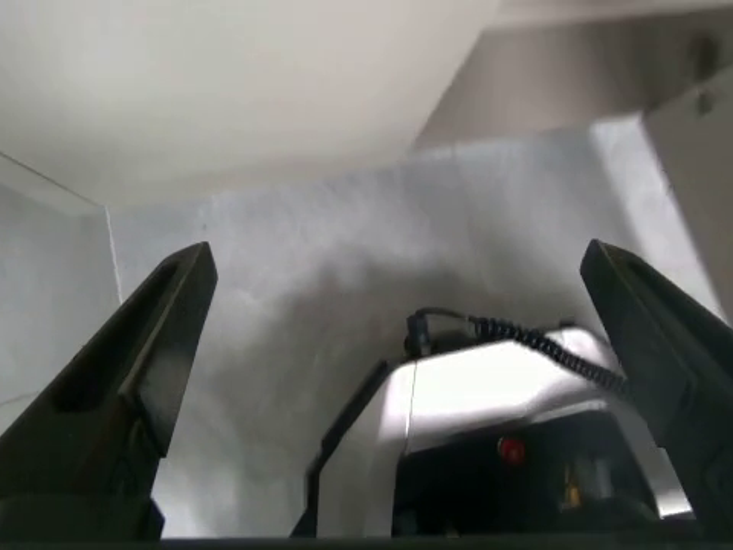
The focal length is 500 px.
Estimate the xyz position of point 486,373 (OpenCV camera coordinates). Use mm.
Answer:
(131, 107, 543)

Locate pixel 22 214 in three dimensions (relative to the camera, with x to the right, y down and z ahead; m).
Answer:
(-0.343, -0.060, 0.495)

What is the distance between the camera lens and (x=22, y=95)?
11.62 inches

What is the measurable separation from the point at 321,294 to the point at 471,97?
0.361 m

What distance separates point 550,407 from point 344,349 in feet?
1.027

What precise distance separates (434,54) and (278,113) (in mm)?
132

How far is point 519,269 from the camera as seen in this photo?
2.628 feet

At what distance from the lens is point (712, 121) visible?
0.623 m

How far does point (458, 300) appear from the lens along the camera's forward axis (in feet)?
2.569

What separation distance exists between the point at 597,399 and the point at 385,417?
24.2 centimetres

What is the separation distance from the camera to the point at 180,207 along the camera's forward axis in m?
0.726

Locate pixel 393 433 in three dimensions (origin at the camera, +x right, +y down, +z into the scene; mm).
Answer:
(29, 168, 531)

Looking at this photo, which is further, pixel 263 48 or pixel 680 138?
pixel 680 138

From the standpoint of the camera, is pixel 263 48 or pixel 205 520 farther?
pixel 205 520

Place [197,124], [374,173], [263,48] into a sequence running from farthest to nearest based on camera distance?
[374,173] → [197,124] → [263,48]

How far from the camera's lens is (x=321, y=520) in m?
0.532

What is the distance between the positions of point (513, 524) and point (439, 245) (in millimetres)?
406

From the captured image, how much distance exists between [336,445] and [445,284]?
0.331m

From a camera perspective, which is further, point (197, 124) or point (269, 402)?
point (269, 402)

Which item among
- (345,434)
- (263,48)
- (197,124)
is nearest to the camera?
(263,48)

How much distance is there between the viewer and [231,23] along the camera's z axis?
0.898 ft

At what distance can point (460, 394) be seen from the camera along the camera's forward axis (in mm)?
540

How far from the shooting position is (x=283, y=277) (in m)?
0.740
